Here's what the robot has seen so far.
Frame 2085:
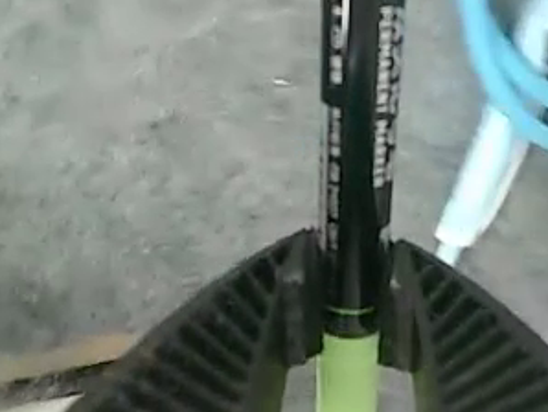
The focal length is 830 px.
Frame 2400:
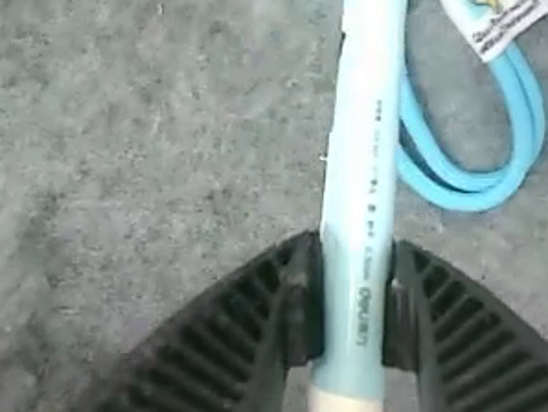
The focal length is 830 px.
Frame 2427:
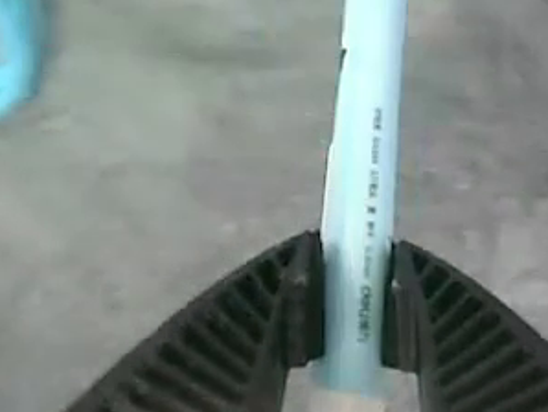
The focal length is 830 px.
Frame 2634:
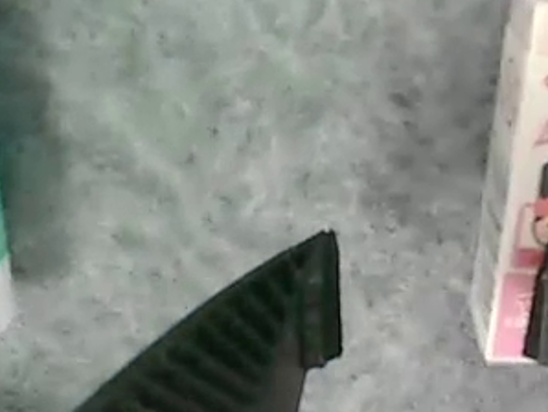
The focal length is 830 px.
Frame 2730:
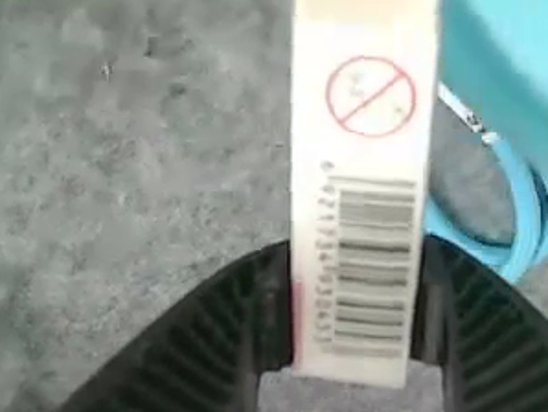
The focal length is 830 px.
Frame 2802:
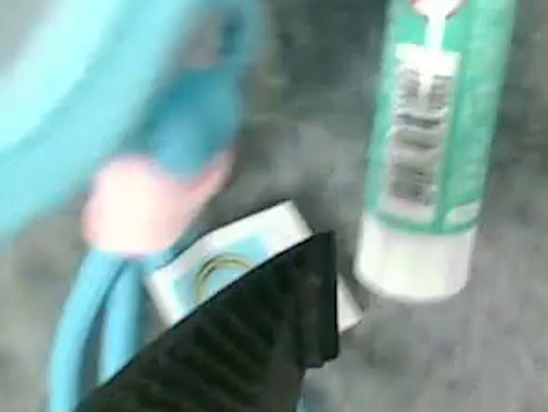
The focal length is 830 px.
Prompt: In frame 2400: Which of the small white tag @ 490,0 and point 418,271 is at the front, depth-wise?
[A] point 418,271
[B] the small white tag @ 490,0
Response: A

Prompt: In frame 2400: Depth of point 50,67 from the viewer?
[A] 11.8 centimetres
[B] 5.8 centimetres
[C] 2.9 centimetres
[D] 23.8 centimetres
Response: D

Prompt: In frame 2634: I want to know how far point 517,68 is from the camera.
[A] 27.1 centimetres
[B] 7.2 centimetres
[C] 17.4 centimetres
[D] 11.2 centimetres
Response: D

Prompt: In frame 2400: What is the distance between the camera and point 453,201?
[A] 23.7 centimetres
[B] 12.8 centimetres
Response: A

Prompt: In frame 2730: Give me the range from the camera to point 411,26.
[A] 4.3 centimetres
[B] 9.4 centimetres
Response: B

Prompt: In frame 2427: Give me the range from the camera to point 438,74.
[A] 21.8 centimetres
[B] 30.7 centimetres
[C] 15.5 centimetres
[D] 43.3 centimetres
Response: A

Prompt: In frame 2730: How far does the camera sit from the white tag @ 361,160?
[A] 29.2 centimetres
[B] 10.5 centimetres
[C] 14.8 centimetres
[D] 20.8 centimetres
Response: B

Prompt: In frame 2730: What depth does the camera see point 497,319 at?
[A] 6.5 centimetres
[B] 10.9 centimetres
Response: B

